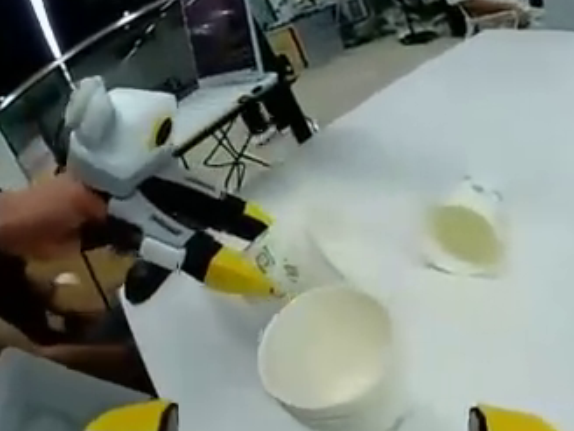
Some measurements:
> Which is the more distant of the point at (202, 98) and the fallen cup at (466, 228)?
point at (202, 98)
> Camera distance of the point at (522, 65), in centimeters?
61.2
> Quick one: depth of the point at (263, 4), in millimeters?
5152
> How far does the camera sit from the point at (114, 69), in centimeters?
508.2
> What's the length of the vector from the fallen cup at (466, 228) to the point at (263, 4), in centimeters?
595.1
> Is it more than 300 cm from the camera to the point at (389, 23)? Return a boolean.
True
